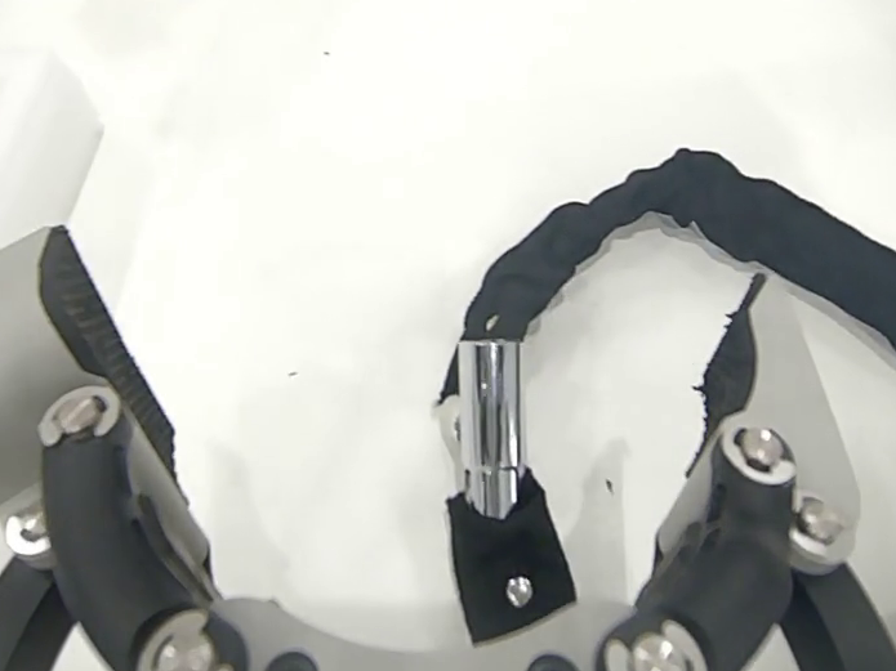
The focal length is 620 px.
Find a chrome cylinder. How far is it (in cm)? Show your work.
Position in the image: (491, 365)
Opposite edges: (487, 340), (495, 517)
Span in pixels = sqrt((495 - 487)^2 + (517 - 340)^2) = 177 px
Actual span: about 4.8 cm
Distance from the camera = focal length * actual span / span in pixels = 620 * 4.8 / 177 = 16.8 cm
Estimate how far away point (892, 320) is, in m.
0.206
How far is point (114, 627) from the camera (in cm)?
6.7
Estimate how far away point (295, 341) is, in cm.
22.4
